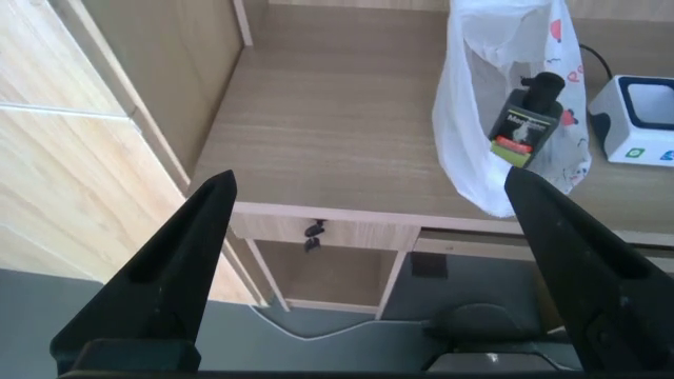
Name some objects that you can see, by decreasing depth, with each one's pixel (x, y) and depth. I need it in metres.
- white plastic bag: [492, 44], 0.564 m
- black bottle: [528, 117], 0.405 m

